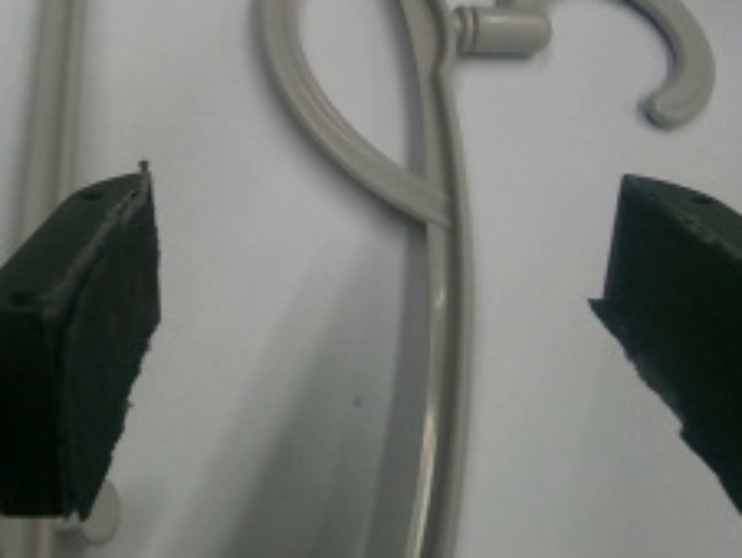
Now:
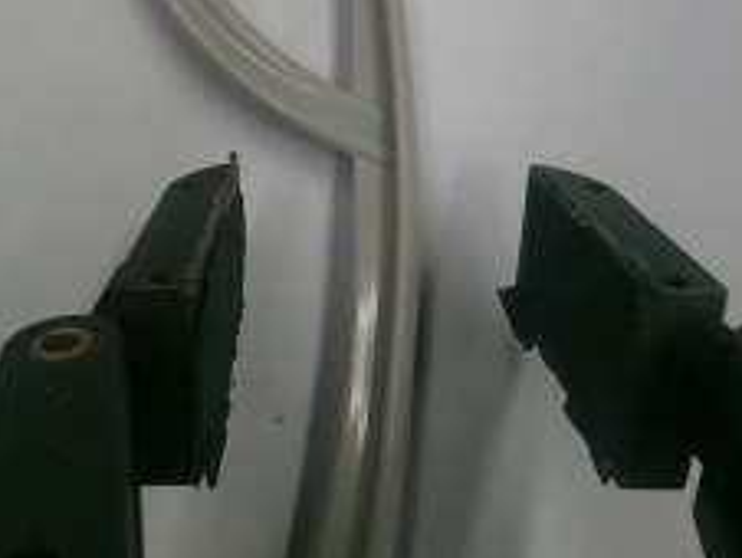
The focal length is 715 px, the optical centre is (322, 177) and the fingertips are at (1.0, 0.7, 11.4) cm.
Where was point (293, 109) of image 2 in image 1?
[381, 183]
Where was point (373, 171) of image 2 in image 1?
[441, 235]
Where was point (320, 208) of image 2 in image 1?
[398, 262]
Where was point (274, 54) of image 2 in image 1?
[368, 147]
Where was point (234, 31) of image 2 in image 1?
[340, 127]
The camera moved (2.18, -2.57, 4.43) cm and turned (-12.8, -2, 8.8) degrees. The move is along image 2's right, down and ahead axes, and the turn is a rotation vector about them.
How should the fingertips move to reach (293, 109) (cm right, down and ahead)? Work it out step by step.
In image 1: (381, 183)
Lens distortion: small
With the camera's turn undone = (381, 183) rotated by (12.8, 2, -8.8) degrees = (396, 10)
Shift in x = 396 - 293 = 103 px
Pixels from centre = 396 - 322 = 74 px
Depth = (focal length * move right - pixels from centre * move ahead) / shift = (715 * 2.18 - 74 * 4.43) / 103 = (1558.7 - 327.82) / 103 = 1230.88 / 103 = 12.0 cm
Right of the camera = (x - centre x) * depth / focal length = (293 - 322) * 12.0 / 715 = -0.5 cm
Down from the camera = (y - centre y) * depth / focal length = (109 - 177) * 12.0 / 715 = -1.1 cm
Offset = (right, down, depth) - fingertips = (-0.5, -1.1, 12.0) - (1.0, 0.7, 11.4) = (-1.5, -1.8, 0.6) cm
Between the fingers? maybe
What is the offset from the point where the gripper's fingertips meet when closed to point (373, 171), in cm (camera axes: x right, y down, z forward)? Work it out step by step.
In image 1: (441, 235)
Lens distortion: small
With the camera's turn undone = (441, 235) rotated by (12.8, 2, -8.8) degrees = (463, 54)
Shift in y = 54 - 171 = -117 px
Pixels from centre = 54 - 177 = -123 px
Depth = (focal length * move down - pixels from centre * move ahead) / shift = (715 * (-2.57) - (-123) * 4.43) / (-117) = (-1837.55 - (-544.89)) / (-117) = -1292.66 / (-117) = 11.0 cm
Right of the camera = (x - centre x) * depth / focal length = (373 - 322) * 11.0 / 715 = 0.8 cm
Down from the camera = (y - centre y) * depth / focal length = (171 - 177) * 11.0 / 715 = -0.1 cm
Offset = (right, down, depth) - fingertips = (0.8, -0.1, 11.0) - (1.0, 0.7, 11.4) = (-0.2, -0.8, -0.4) cm
Between the fingers? yes
